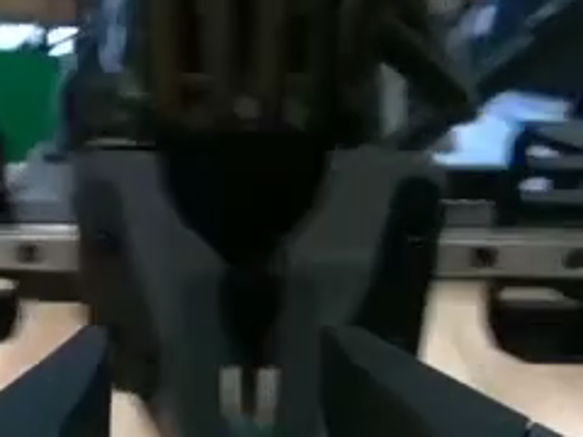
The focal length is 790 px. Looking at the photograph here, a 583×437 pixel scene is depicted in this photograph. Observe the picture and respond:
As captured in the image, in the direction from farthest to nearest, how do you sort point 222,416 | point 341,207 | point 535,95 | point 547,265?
point 535,95, point 547,265, point 341,207, point 222,416

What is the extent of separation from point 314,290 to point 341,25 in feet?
0.195

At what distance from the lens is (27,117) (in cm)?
174.9

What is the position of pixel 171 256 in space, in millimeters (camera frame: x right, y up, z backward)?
(-23, -7, -146)

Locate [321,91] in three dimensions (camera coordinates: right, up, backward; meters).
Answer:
(0.006, 0.027, -0.173)

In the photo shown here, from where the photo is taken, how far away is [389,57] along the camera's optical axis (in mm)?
198

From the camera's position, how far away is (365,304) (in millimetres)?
150

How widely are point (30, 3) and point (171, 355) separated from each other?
5.877ft

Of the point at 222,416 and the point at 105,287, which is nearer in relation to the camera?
the point at 222,416

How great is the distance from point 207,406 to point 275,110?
71 millimetres

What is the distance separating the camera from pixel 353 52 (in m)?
0.175

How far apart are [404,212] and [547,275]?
0.045 meters

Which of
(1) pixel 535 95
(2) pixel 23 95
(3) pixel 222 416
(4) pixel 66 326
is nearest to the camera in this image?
(3) pixel 222 416

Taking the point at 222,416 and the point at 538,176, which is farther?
the point at 538,176

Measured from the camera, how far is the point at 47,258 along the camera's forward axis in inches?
6.87

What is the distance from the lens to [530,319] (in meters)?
0.203

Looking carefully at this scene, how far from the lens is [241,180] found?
0.179 m

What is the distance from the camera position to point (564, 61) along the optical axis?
0.611 metres

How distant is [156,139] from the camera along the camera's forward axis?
174mm

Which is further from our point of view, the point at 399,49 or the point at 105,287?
the point at 399,49

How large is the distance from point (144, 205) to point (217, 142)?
0.031 meters

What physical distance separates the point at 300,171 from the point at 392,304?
0.036 metres

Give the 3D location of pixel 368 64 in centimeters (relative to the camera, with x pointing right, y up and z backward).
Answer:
(1.6, 3.4, -17.9)
